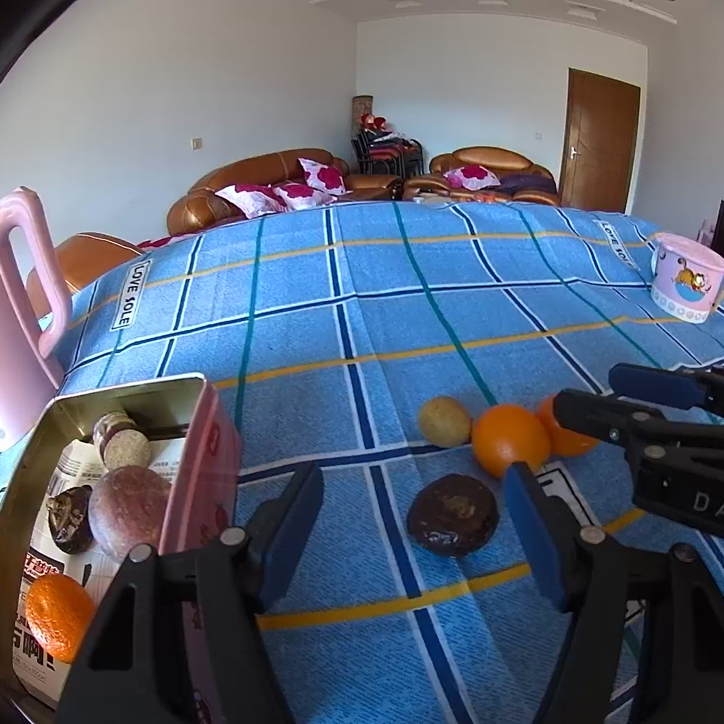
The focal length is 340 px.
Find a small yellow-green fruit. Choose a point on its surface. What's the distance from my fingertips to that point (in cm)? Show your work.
Where the fingertips would meet: at (413, 469), depth ≈ 13.1 cm
Small yellow-green fruit: at (443, 421), depth ≈ 16.8 cm
Ahead = object depth - fingertip depth = 16.8 - 13.1 = 3.7 cm
Right of the fingertips ≈ 1.5 cm
Down from the fingertips ≈ -1.5 cm
Distance = √(ahead² + right² + down²) = √(3.7² + 1.5² + (-1.5)²) = 4.3 cm
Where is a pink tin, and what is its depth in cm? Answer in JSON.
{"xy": [688, 270], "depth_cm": 27.4}
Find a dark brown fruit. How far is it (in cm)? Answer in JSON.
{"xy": [452, 516], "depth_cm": 12.6}
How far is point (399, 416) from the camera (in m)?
0.194
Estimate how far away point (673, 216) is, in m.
2.363
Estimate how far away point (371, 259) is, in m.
0.313
